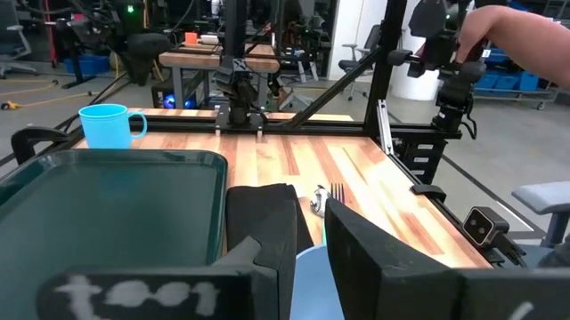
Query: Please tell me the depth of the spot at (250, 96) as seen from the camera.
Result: Around 0.72 m.
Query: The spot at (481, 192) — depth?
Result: Around 2.03 m.
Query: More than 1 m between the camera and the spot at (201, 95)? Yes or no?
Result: Yes.
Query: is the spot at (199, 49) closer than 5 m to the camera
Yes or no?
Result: Yes.
